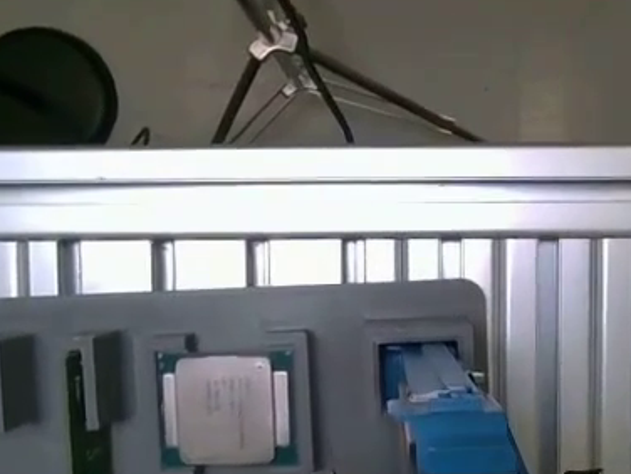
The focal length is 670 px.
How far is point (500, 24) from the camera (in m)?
1.109
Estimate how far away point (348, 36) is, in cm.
110.5
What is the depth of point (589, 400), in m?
0.278
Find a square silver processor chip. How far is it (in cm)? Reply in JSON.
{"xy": [224, 394], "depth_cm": 25.5}
